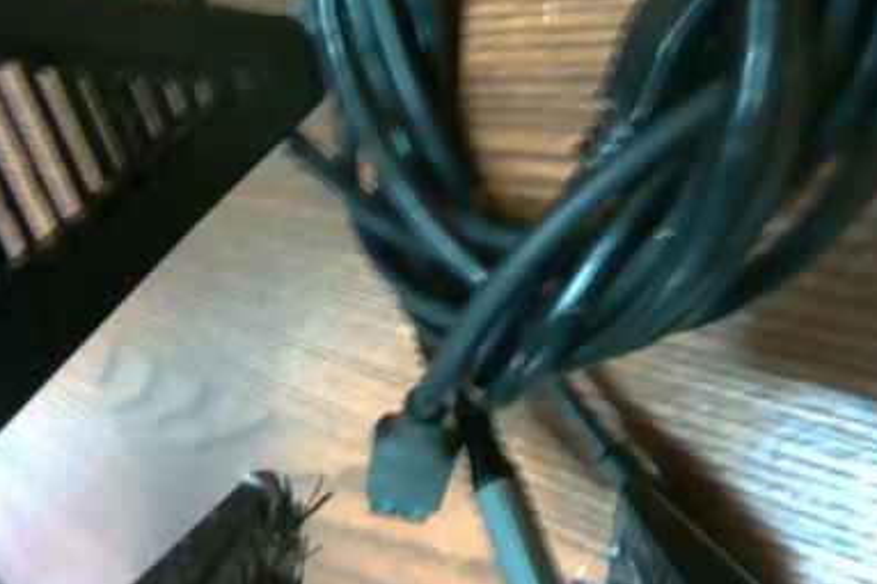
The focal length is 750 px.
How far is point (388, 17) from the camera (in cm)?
11.6
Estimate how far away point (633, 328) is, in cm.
10.1
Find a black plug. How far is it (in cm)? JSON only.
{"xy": [415, 443], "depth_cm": 12.7}
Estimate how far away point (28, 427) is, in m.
0.373
